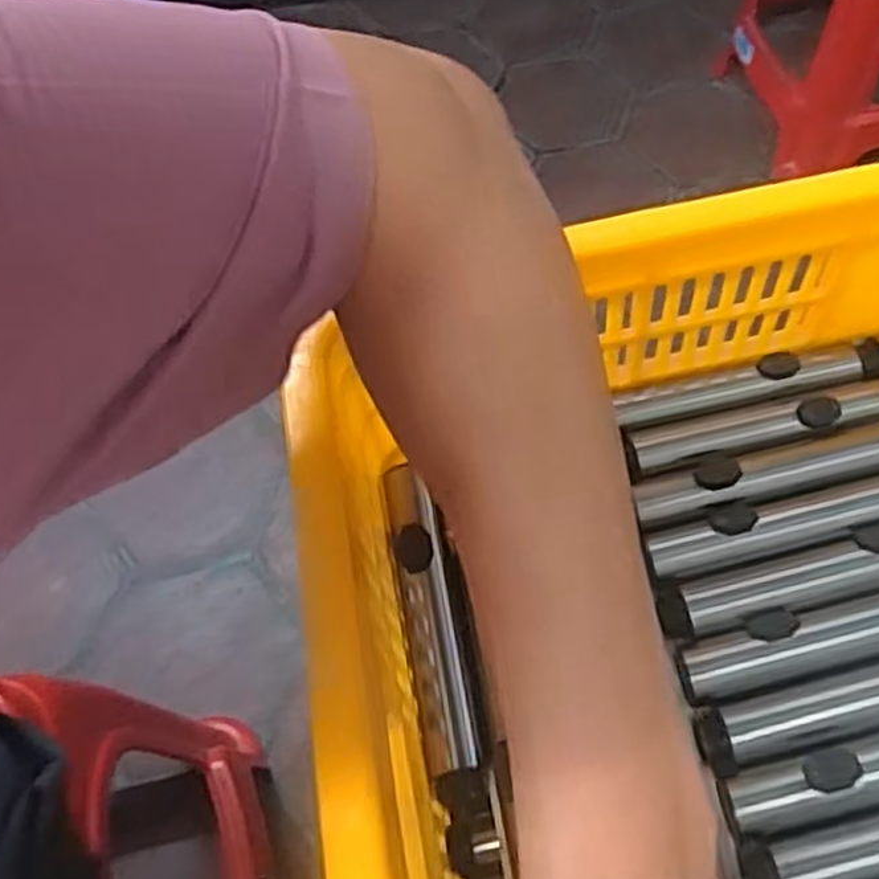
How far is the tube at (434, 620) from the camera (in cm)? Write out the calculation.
Edge pixels: (405, 468), (462, 773)
Actual span: about 14.0 cm
Span in pixels = sqrt((462 - 405)^2 + (773 - 468)^2) = 310 px
Focal length: about 910 px
Distance = focal length * actual span / span in pixels = 910 * 14.0 / 310 = 41.1 cm
